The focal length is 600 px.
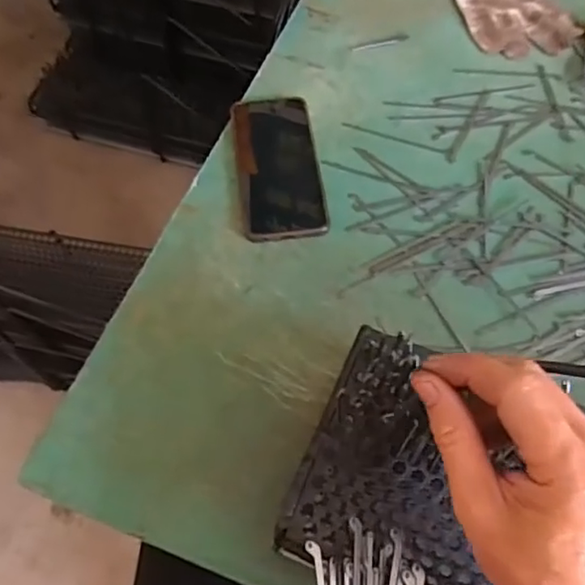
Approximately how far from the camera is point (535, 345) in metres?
0.49

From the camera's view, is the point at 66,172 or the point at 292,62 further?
the point at 66,172

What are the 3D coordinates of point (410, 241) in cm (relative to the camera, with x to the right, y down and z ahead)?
(10.5, -4.6, 53.8)

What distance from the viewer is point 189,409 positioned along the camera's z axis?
0.46 metres

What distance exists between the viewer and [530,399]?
0.23 m

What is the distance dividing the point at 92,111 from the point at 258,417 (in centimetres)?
113.1

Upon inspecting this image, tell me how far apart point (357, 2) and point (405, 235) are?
1.071 ft

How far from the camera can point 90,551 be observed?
95.6 cm

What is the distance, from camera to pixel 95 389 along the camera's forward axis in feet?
1.54

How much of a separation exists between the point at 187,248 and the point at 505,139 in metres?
0.33

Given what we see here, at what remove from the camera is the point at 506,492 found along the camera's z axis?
247 mm

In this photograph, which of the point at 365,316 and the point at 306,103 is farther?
the point at 306,103

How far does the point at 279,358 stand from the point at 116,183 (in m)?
1.05

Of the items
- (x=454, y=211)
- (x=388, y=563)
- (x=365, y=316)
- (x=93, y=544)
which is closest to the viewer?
(x=388, y=563)

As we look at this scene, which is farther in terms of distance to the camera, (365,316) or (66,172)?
(66,172)

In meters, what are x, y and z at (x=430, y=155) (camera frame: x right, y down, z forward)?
(0.136, -0.134, 0.591)

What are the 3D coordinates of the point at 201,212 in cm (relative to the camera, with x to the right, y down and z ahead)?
(-8.4, -7.4, 55.7)

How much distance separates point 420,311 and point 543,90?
0.30m

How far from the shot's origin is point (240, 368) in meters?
0.48

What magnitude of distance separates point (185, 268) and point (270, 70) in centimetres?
25.6

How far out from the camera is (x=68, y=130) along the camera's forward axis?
1.39 meters

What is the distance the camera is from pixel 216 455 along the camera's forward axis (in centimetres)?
44.4

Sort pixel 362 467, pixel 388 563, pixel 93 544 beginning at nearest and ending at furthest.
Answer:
1. pixel 388 563
2. pixel 362 467
3. pixel 93 544
